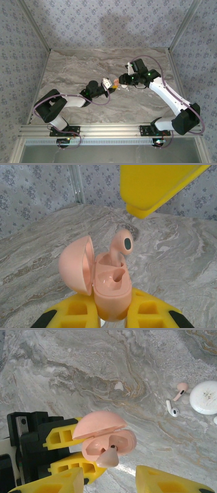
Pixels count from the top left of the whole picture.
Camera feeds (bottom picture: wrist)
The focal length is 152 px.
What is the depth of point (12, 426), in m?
0.153
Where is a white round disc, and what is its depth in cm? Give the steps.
Pixel: (209, 397)
Endpoints: (209, 380), (209, 414)
Span in pixels = 414 - 380 = 34 px
Actual span ~ 4.8 cm
Distance = focal length * actual span / span in pixels = 152 * 4.8 / 34 = 21.5 cm
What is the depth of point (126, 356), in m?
0.303
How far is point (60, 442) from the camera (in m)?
0.143
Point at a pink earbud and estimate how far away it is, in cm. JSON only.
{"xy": [181, 389], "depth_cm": 23.9}
